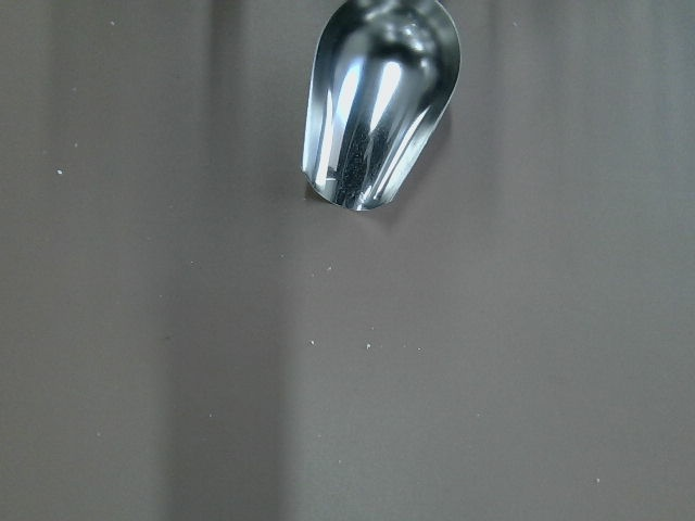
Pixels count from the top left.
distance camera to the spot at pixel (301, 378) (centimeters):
36.6
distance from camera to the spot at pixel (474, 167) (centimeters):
36.9
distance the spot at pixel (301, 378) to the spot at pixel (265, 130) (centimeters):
18.4
